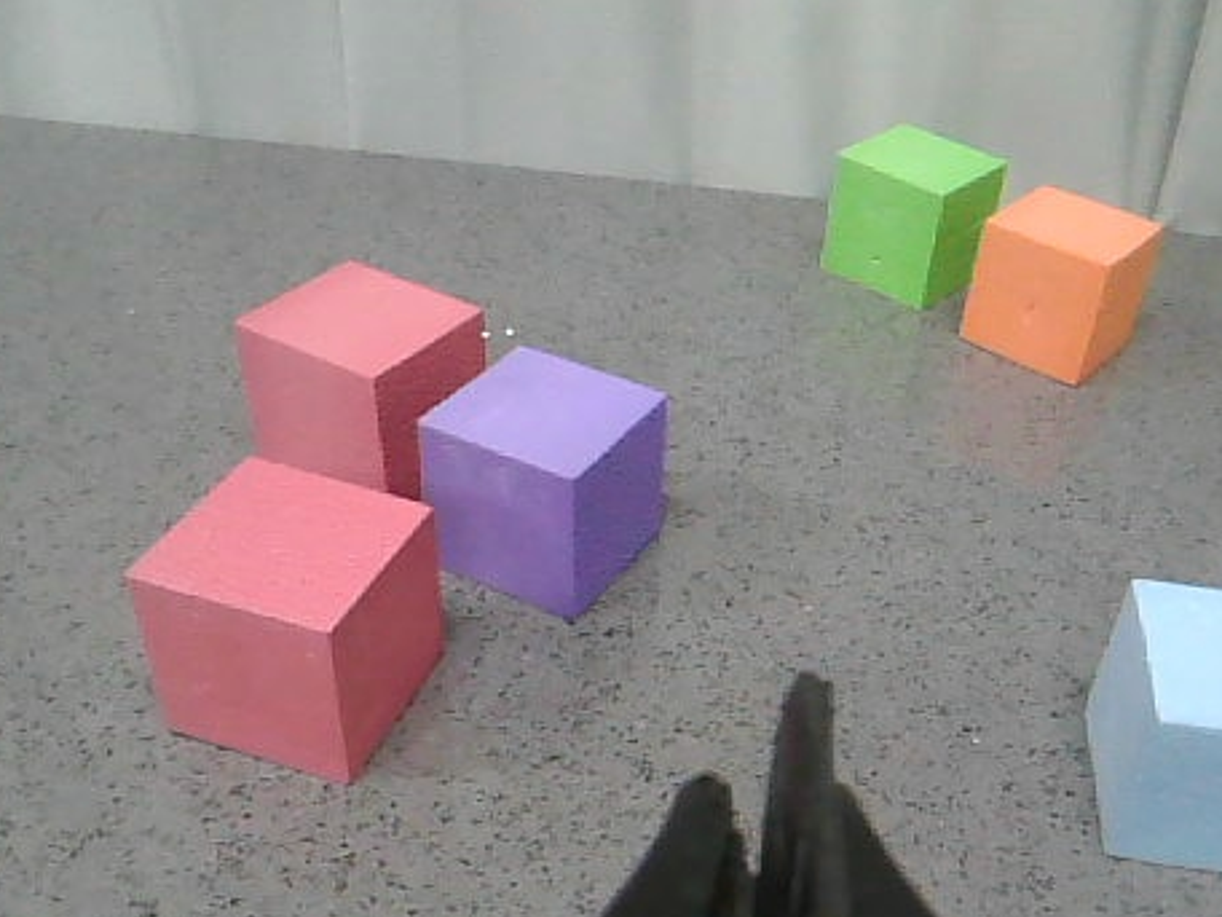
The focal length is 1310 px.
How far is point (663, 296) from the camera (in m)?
0.63
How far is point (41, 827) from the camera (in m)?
0.36
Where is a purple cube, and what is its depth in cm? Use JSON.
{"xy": [542, 454], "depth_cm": 41.4}
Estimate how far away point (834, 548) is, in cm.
49.0
